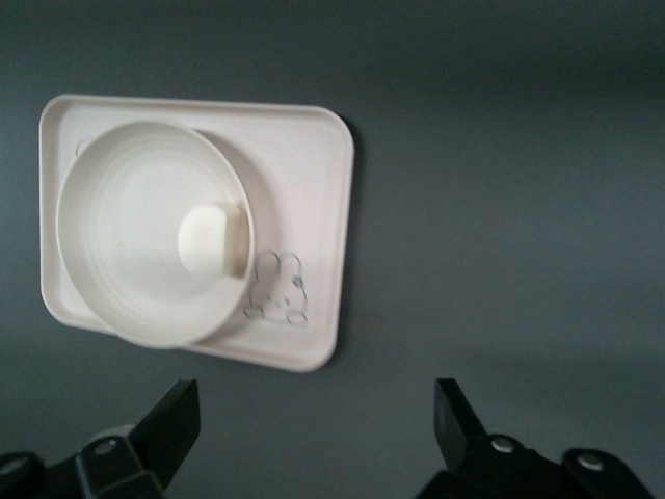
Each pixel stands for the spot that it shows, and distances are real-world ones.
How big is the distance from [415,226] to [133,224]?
261 mm

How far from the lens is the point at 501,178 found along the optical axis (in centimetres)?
30.5

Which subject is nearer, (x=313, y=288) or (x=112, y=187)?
(x=313, y=288)

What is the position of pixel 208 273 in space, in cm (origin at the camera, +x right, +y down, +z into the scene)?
(-11.6, 2.1, 36.8)

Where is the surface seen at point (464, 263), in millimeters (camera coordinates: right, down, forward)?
(103, 10, 319)

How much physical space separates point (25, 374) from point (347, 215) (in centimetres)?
39.9

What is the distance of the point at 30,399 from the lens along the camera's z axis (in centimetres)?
43.8

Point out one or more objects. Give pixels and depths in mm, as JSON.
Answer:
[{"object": "tray", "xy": [313, 167], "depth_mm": 334}]

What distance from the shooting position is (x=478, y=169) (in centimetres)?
30.8

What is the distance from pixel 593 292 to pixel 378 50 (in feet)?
0.815

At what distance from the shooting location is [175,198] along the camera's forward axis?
0.366 m

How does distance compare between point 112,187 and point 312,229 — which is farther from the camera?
point 112,187

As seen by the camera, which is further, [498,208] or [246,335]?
[246,335]

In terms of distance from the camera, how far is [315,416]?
36.4 cm

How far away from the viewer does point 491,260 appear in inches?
12.36

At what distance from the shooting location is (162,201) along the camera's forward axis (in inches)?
14.54

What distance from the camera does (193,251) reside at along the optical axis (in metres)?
0.368

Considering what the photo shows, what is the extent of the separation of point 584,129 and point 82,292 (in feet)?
1.497
